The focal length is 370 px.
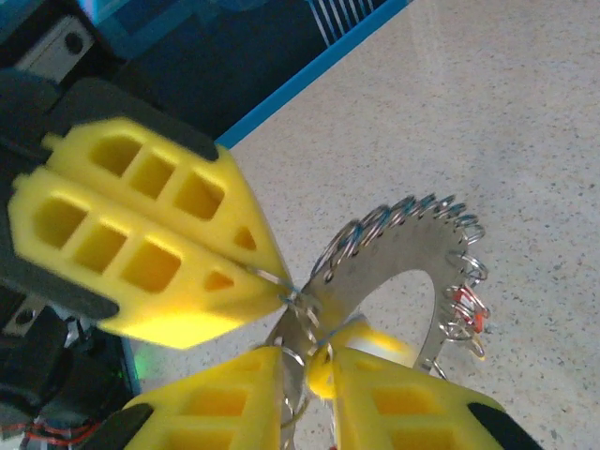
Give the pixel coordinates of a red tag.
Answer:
(465, 309)

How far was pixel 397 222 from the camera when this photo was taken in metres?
0.116

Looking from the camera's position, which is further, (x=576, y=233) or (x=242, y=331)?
(x=242, y=331)

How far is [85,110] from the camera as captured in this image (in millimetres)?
88

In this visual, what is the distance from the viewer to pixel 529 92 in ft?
1.289

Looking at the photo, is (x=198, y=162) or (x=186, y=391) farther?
(x=198, y=162)

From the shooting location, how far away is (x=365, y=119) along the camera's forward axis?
1.600 feet

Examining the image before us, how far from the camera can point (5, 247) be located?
3.04 inches

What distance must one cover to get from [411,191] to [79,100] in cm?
33.9

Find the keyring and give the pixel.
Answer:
(404, 246)

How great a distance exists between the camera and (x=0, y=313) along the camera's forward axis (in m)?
0.112

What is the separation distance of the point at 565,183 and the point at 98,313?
1.199 ft

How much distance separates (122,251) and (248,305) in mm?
30

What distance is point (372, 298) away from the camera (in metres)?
0.327

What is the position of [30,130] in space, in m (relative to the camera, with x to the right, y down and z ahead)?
(-0.063, -0.023, 0.085)

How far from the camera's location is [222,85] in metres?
0.616

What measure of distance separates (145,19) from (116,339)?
43.6 cm

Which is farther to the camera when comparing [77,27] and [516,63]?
[516,63]

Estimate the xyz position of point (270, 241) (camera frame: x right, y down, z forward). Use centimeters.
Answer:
(-0.7, 0.3, 8.9)
